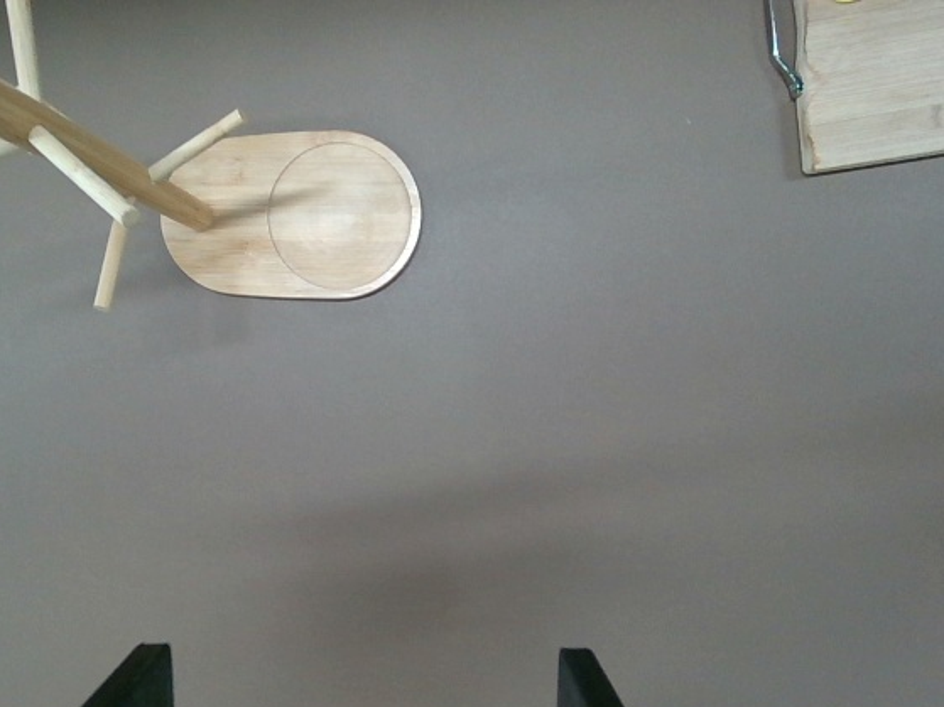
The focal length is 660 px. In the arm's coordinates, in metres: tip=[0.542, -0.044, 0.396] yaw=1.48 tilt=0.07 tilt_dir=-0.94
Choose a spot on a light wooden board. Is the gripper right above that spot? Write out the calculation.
Light wooden board: pixel (320, 211)
Spot straight below the gripper: (420, 423)
Error right in the picture: about -0.081 m
Error up in the picture: about 0.178 m
Picture right, in the arm's axes = (cos(yaw), sin(yaw)) = (cos(1.48), sin(1.48)) = (0.091, 0.996)
Picture up, in the arm's axes = (-sin(yaw), cos(yaw)) = (-0.996, 0.091)
Move = error right * picture right + error up * picture up = -0.081 * (0.091, 0.996) + 0.178 * (-0.996, 0.091) = (-0.185, -0.064) m
New position = tip + move = (0.542, -0.044) + (-0.185, -0.064) = (0.357, -0.108) m
Distance to move = sqrt((-0.185)^2 + (-0.064)^2) = 0.196 m
Lined up (within 0.02 m)? 0.196 >= 0.02, so no
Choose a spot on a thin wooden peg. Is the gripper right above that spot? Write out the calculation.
Thin wooden peg: pixel (41, 139)
Spot straight below the gripper: (420, 423)
Error right in the picture: about -0.163 m
Error up in the picture: about 0.171 m
Picture right, in the arm's axes = (cos(yaw), sin(yaw)) = (cos(1.48), sin(1.48)) = (0.091, 0.996)
Picture up, in the arm's axes = (-sin(yaw), cos(yaw)) = (-0.996, 0.091)
Move = error right * picture right + error up * picture up = -0.163 * (0.091, 0.996) + 0.171 * (-0.996, 0.091) = (-0.185, -0.147) m
New position = tip + move = (0.542, -0.044) + (-0.185, -0.147) = (0.357, -0.191) m
Distance to move = sqrt((-0.185)^2 + (-0.147)^2) = 0.236 m
Lined up (within 0.02 m)? 0.236 >= 0.02, so no
